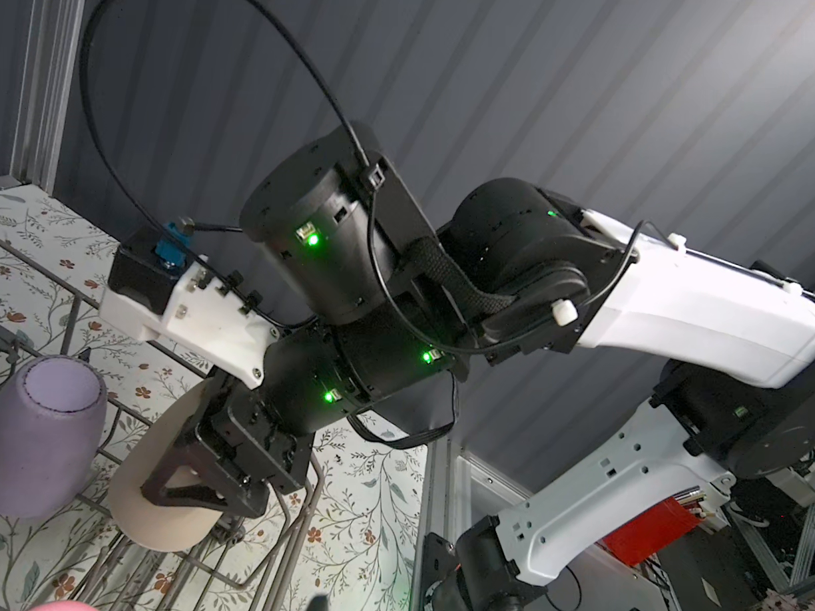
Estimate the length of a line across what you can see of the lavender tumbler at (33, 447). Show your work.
Actual span: about 11.9 cm
Edges: (7, 516), (69, 357)
Apparent span = sqrt((69 - 7)^2 + (516 - 357)^2) = 171 px
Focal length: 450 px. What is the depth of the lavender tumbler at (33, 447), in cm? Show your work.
Depth = focal length * actual span / apparent span = 450 * 11.9 / 171 = 31.3 cm
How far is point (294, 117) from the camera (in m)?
0.592
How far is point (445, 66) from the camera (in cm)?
53.9
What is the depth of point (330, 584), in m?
0.484
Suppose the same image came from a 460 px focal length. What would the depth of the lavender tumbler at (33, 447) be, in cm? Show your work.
Depth = focal length * actual span / apparent span = 460 * 11.9 / 171 = 32.0 cm
